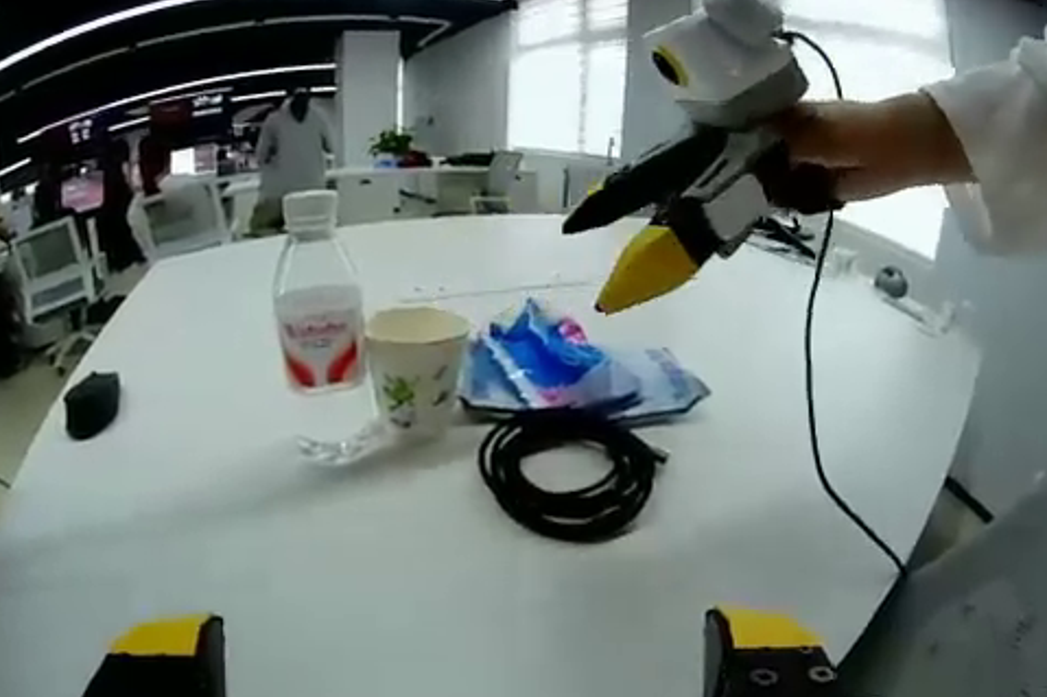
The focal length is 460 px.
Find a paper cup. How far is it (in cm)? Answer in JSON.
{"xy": [416, 346], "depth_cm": 28.4}
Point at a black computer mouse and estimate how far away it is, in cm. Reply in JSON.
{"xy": [90, 405], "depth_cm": 32.1}
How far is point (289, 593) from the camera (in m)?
0.220
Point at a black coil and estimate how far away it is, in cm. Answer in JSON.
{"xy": [602, 510], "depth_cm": 26.9}
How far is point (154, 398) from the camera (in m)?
0.374
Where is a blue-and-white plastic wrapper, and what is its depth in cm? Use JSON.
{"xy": [532, 361], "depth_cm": 39.3}
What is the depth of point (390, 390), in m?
0.306
